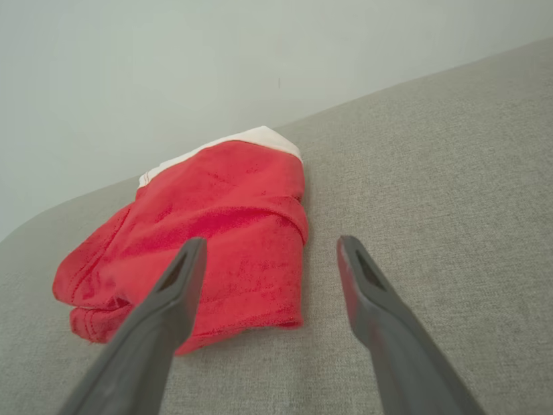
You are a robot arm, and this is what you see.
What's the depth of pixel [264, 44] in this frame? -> 52.3cm, roughly.
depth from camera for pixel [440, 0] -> That's 44.3cm.
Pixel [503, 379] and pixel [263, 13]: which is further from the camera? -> Looks like pixel [263, 13].
